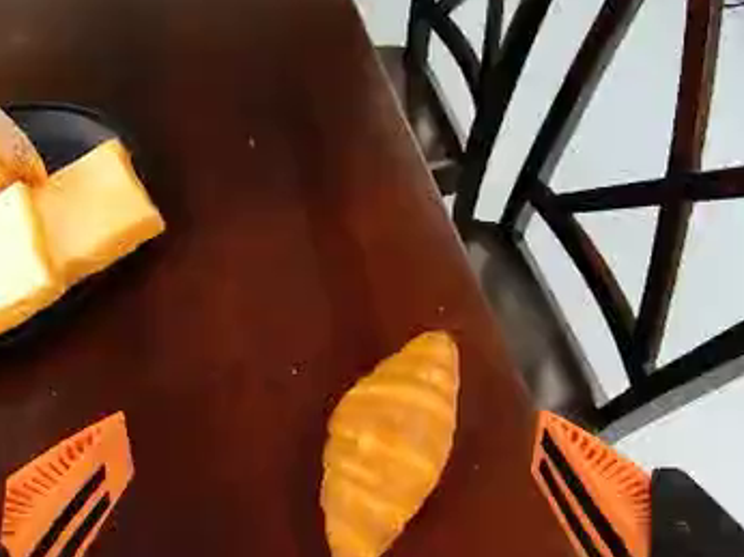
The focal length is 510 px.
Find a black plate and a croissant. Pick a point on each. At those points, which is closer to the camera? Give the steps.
Black plate: at (65, 130), depth ≈ 45.0 cm
Croissant: at (390, 429), depth ≈ 27.0 cm
Depths: 27.0 < 45.0
Closer: croissant
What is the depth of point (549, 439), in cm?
16.5
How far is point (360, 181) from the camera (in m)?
0.411
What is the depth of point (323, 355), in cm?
34.1
